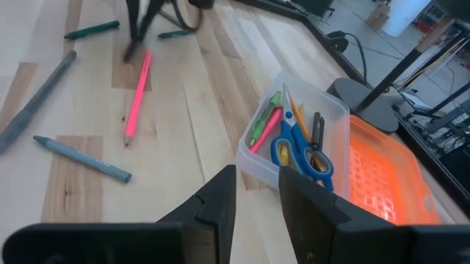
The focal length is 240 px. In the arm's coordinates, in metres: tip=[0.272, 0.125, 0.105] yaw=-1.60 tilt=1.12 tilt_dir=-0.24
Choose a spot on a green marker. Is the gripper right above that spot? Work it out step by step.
Green marker: pixel (260, 124)
Where the gripper would land: (188, 248)
Gap right in the image: about 0.070 m
Gap up in the image: about 0.156 m
Image right, in the arm's axes = (cos(yaw), sin(yaw)) = (cos(-1.60), sin(-1.60)) = (-0.029, -1.000)
Image up, in the arm's axes = (-sin(yaw), cos(yaw)) = (1.000, -0.029)
Move = gap right * image right + gap up * image up = 0.070 * (-0.029, -1.000) + 0.156 * (1.000, -0.029) = (0.154, -0.075) m
Goal = tip + move = (0.272, 0.125) + (0.154, -0.075) = (0.426, 0.050) m
Distance to move = sqrt(0.154^2 + (-0.075)^2) = 0.171 m
Lined up (within 0.02 m)? 0.171 >= 0.02, so no
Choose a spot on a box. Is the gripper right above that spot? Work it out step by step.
Box: pixel (255, 164)
Where the gripper would land: (188, 248)
Gap right in the image: about 0.055 m
Gap up in the image: about 0.083 m
Image right, in the arm's axes = (cos(yaw), sin(yaw)) = (cos(-1.60), sin(-1.60)) = (-0.029, -1.000)
Image up, in the arm's axes = (-sin(yaw), cos(yaw)) = (1.000, -0.029)
Move = gap right * image right + gap up * image up = 0.055 * (-0.029, -1.000) + 0.083 * (1.000, -0.029) = (0.081, -0.057) m
Goal = tip + move = (0.272, 0.125) + (0.081, -0.057) = (0.353, 0.068) m
Distance to move = sqrt(0.081^2 + (-0.057)^2) = 0.099 m
Lined up (within 0.02 m)? 0.099 >= 0.02, so no
